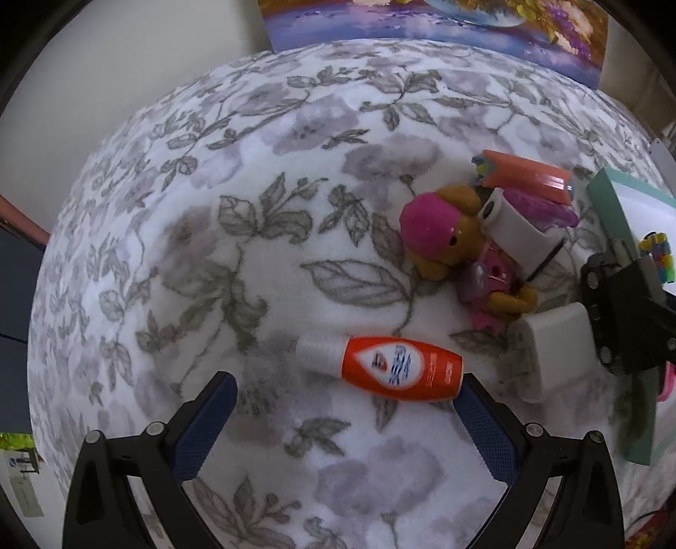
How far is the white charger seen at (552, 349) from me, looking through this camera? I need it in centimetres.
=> Estimated at 9 centimetres.
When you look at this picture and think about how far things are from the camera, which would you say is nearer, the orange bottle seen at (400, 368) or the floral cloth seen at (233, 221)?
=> The orange bottle sits closer.
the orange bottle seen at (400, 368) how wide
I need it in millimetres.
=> The orange bottle seen at (400, 368): about 24 millimetres.
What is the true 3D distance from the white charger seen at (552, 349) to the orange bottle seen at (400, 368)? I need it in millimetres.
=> Around 73 millimetres, point to point.
